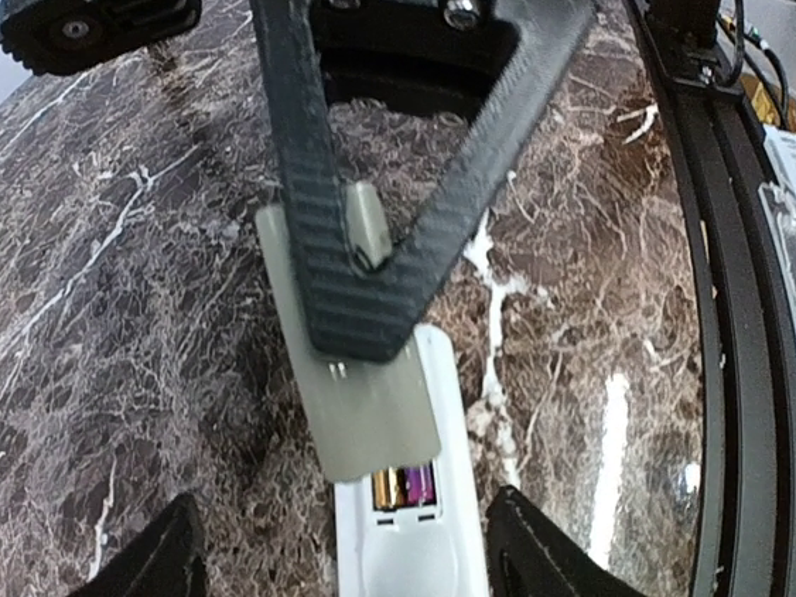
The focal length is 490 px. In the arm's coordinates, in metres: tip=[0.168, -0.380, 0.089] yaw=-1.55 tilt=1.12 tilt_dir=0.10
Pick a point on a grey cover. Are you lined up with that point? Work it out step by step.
Grey cover: at (369, 416)
Going straight down, the gripper lands at: (377, 544)
Error right in the picture ≈ 0.007 m
Error up in the picture ≈ 0.015 m
Picture right, in the arm's axes = (cos(yaw), sin(yaw)) = (cos(-1.55), sin(-1.55)) = (0.021, -1.000)
Picture up, in the arm's axes = (-sin(yaw), cos(yaw)) = (1.000, 0.021)
Move = error right × picture right + error up × picture up = 0.007 × (0.021, -1.000) + 0.015 × (1.000, 0.021) = (0.015, -0.007) m
Target = tip + move = (0.168, -0.380) + (0.015, -0.007) = (0.183, -0.387) m
Distance to move = √(0.015² + (-0.007)²) = 0.017 m
Lined up (within 0.02 m)? 0.017 < 0.02, so yes
